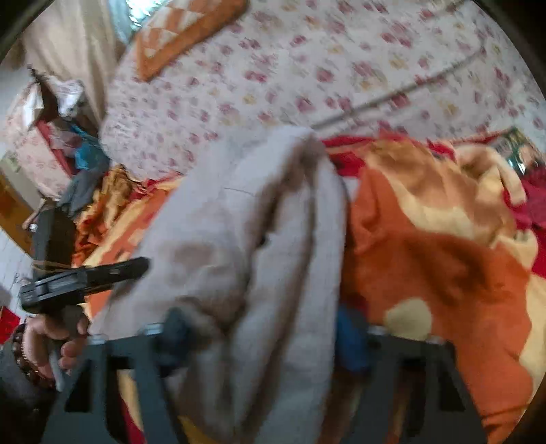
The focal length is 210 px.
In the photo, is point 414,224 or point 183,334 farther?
point 414,224

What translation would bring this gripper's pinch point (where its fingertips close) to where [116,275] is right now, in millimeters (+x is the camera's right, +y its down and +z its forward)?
(-132, 1, 19)

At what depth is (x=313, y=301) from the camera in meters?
0.100

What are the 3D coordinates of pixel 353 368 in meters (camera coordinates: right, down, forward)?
(0.037, 0.056, 0.068)

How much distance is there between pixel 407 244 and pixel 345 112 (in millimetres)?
230

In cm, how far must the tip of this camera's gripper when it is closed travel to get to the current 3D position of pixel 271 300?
3.0

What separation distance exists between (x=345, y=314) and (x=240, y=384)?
6.0cm

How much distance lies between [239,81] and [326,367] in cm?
43.7

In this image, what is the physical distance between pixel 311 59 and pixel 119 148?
0.782m

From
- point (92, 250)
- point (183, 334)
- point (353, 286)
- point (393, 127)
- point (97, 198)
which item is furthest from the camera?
point (97, 198)

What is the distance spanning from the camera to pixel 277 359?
88mm

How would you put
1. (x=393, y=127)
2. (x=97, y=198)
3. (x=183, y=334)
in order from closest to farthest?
(x=183, y=334), (x=393, y=127), (x=97, y=198)

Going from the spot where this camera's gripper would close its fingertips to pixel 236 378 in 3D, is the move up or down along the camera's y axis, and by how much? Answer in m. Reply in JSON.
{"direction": "down", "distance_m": 0.031}

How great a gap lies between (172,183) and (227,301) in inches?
18.12

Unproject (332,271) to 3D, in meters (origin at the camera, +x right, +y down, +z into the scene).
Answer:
(0.037, 0.020, 0.107)

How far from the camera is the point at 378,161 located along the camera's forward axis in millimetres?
206

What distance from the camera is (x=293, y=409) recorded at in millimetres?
71

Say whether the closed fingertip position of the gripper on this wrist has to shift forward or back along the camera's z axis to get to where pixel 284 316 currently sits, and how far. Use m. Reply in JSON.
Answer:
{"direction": "back", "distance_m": 0.033}

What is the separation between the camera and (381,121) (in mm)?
239

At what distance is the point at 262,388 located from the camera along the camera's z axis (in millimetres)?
81

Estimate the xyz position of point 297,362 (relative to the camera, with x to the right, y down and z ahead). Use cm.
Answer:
(1.6, 6.1, 8.4)

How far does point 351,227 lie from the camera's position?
139 mm

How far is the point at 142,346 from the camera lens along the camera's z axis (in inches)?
2.44

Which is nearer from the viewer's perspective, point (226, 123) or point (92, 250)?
point (226, 123)

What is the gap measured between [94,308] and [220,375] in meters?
0.348

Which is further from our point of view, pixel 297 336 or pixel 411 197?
pixel 411 197

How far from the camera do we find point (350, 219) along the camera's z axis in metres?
0.142
